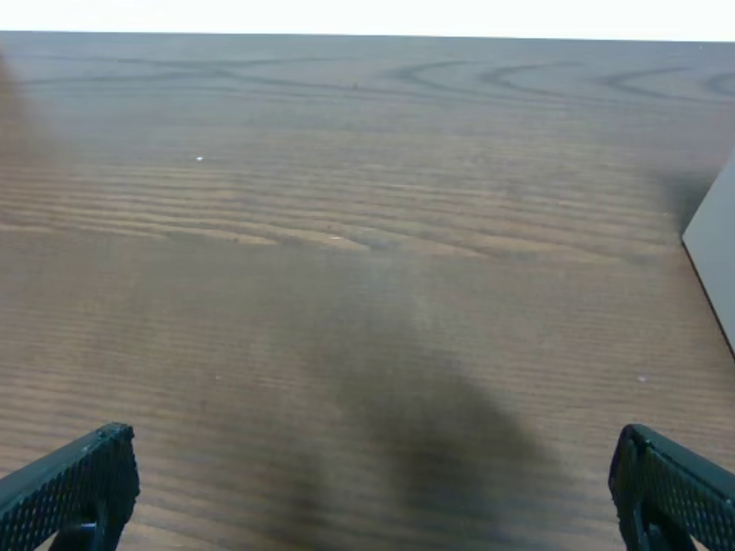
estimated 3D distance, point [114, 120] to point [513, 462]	42.8 cm.
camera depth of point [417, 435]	23.3 cm.
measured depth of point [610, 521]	20.4 cm.
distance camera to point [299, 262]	31.3 cm.
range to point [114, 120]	44.2 cm.
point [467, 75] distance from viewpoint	48.2 cm.
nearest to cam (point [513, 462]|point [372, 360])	Point [513, 462].
